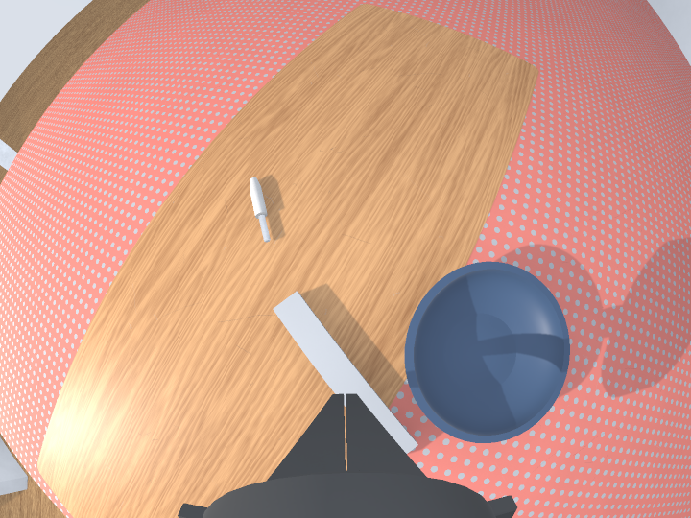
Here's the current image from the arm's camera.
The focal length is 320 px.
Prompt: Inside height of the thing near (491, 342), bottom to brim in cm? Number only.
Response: 2.1

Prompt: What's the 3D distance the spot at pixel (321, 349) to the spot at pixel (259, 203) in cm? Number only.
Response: 9.5

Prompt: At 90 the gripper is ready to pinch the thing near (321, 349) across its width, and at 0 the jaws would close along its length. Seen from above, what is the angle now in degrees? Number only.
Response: 54

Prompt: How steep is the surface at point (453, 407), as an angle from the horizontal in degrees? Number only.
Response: 35

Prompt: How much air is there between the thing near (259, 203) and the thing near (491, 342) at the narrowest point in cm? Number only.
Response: 9.4

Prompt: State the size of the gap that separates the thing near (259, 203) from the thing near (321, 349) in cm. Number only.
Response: 3.7

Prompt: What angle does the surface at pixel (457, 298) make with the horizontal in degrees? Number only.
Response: 34

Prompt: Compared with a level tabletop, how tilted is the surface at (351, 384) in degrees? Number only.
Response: 0

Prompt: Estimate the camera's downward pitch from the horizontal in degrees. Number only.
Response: 72

